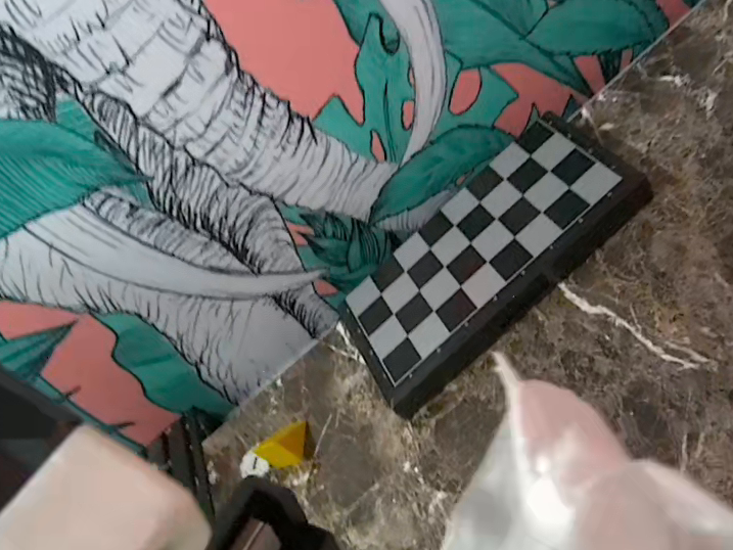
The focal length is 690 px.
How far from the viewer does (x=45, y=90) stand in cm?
54.0

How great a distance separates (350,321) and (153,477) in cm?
56.9

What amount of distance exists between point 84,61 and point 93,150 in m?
0.07

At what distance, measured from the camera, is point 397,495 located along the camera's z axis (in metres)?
0.57

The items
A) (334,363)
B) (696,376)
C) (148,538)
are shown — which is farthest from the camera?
(334,363)

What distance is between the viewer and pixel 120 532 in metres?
0.10

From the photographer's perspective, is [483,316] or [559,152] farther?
[559,152]

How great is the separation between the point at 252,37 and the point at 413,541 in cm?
40.3

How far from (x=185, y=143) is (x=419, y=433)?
1.018 feet

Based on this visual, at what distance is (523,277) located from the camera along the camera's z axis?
0.58 metres

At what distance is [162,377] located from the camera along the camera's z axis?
74.0cm

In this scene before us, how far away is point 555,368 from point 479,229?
145 millimetres

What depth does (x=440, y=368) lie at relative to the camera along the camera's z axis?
23.06 inches

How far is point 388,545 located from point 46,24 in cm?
45.3

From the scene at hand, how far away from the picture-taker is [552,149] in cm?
63.2

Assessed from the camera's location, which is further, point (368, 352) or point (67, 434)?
point (368, 352)

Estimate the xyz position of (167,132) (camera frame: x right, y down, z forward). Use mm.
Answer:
(-170, -115, 593)

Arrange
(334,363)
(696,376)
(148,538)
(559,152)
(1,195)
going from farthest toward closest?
1. (334,363)
2. (559,152)
3. (1,195)
4. (696,376)
5. (148,538)

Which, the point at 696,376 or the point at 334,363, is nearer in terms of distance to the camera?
the point at 696,376

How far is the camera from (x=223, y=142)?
2.021 feet

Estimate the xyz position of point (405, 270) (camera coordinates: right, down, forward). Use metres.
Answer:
(0.039, -0.004, 0.664)

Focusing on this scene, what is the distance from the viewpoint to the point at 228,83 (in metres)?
0.59

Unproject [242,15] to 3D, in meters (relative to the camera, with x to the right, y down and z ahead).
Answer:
(-0.101, -0.199, 0.562)
